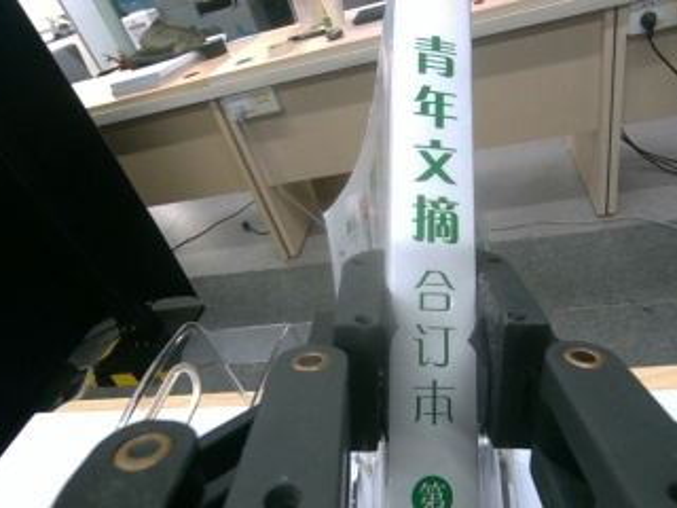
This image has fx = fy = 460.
1. What's the distance between the surface at (561, 180) and the surface at (616, 89)?
0.56 m
2. What's the distance between the surface at (532, 102) and the surface at (309, 176)?
0.78 m
3. What's the distance between the surface at (269, 187) and the surface at (466, 388)?
1.70 m
4. Find the distance between the surface at (532, 102) and the camera.
1.35 m
5. Is the surface at (320, 109) further back in the scene than the surface at (269, 187)? Reply YES or NO.
NO
